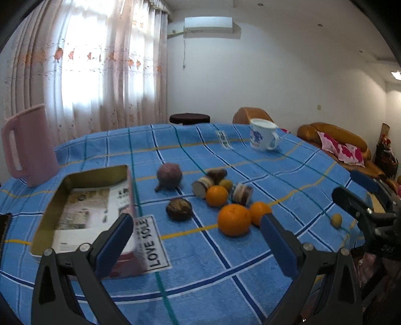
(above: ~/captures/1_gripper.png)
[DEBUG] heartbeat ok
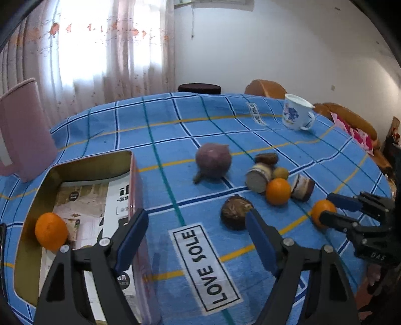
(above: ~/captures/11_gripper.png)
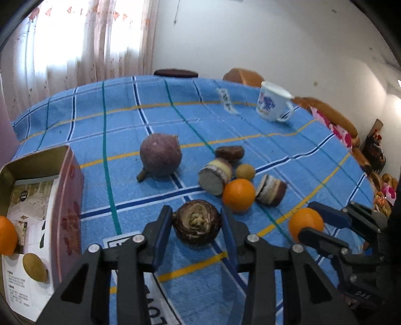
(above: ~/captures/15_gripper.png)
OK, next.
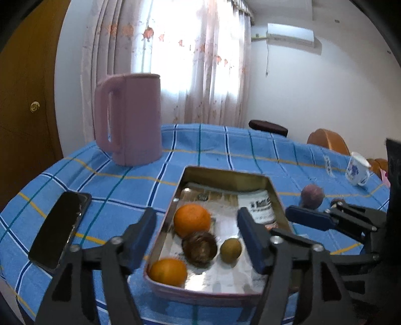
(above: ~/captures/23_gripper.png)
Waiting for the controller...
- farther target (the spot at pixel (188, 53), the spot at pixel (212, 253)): spot at pixel (188, 53)
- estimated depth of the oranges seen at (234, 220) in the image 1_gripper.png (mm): 184
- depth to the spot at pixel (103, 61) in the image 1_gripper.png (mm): 947
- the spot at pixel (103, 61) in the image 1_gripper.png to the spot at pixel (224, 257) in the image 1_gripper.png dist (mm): 1627
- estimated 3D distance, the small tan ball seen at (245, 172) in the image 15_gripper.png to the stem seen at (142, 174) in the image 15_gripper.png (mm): 125
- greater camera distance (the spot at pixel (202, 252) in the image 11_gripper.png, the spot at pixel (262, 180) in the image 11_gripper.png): spot at pixel (262, 180) in the image 11_gripper.png
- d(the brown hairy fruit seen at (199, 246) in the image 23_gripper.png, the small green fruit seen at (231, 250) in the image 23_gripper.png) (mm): 35
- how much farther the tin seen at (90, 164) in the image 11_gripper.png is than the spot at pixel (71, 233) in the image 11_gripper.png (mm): 50
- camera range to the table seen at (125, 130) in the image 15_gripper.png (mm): 239
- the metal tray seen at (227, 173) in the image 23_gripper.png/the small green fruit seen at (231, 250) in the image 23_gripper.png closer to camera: small green fruit
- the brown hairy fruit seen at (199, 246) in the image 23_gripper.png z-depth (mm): 143
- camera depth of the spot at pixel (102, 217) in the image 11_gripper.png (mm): 155
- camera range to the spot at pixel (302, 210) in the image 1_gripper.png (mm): 228
